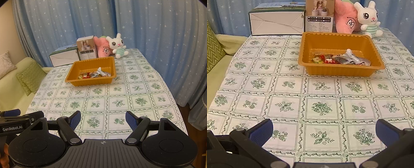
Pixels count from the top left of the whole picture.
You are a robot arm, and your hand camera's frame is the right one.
camera distance: the white rabbit plush at column 368, row 18 less than the orange tray at column 339, row 70? Yes or no?
Answer:
no
Give me the range from the camera to the table at column 320, row 96. No need to be exact.
Answer:
17 inches
Okay, the snacks at column 341, row 59 versus the spot at column 255, row 37: which one's closer to the camera?
Answer:
the snacks at column 341, row 59
Which would the camera see as farther away: the pink plush at column 346, row 18 or the spot at column 351, row 77?
Answer:
the pink plush at column 346, row 18
